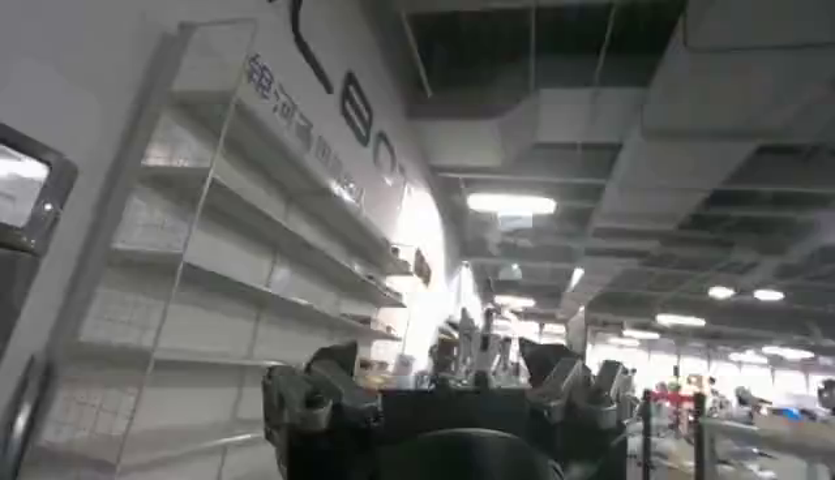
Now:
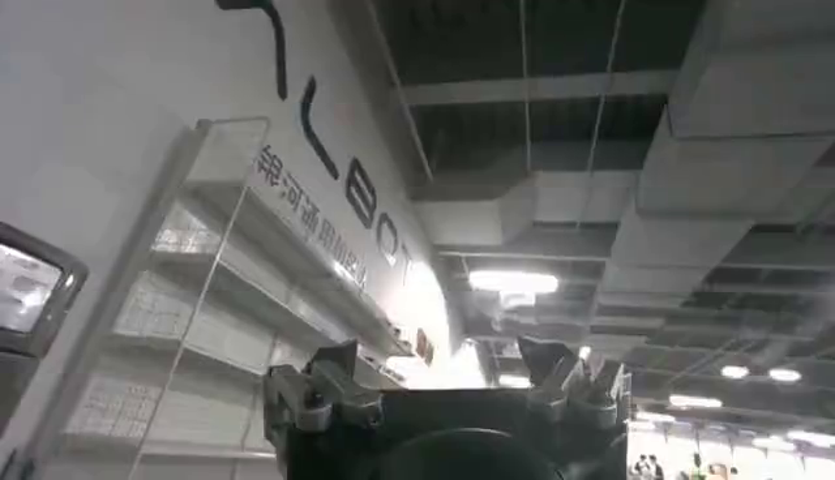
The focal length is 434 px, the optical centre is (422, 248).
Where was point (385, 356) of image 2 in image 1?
[384, 275]
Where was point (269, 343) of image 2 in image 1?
[269, 261]
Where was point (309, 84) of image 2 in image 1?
out of view
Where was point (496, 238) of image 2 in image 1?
[495, 159]
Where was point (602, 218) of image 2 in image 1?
[605, 139]
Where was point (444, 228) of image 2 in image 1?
[442, 149]
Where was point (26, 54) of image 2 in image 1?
out of view
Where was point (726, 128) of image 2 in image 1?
[744, 39]
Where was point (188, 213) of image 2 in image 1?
[177, 125]
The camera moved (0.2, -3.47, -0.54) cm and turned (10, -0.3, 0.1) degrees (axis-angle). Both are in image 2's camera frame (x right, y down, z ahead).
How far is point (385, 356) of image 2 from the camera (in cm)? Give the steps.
Same point in image 1: (384, 275)
Lens distortion: small
Corrected for the turn = (384, 275) rotated by (-10, 0.3, -0.1) degrees = (385, 353)
Parallax in y = 353 − 356 = -3 px, too small to triangulate
Depth ≈ 422.5 cm
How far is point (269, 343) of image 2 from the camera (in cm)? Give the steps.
Same point in image 1: (269, 261)
Lens distortion: small
Corrected for the turn = (269, 261) rotated by (-10, 0.3, -0.1) degrees = (268, 338)
Parallax in y = 338 − 343 = -5 px, too small to triangulate
Depth ≈ 243.6 cm
